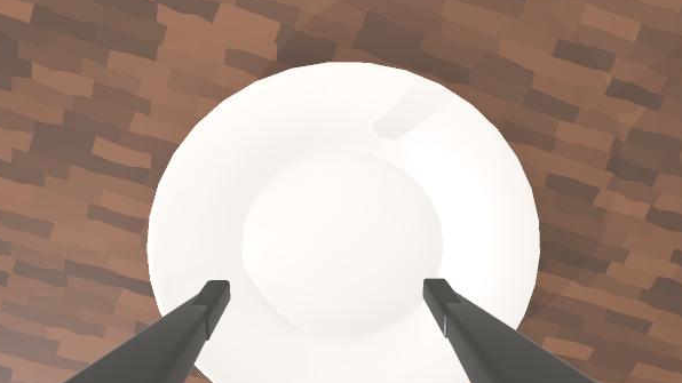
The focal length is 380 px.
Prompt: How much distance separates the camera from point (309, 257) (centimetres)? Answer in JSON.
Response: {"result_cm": 20.1}

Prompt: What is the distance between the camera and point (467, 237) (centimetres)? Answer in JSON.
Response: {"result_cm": 19.6}

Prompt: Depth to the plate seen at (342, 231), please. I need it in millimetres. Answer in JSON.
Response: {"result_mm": 198}

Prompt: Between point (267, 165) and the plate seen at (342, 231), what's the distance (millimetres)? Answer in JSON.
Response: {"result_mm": 52}

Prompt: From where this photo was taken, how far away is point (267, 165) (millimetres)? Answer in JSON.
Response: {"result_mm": 186}

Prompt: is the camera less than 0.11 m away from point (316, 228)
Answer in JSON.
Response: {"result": false}

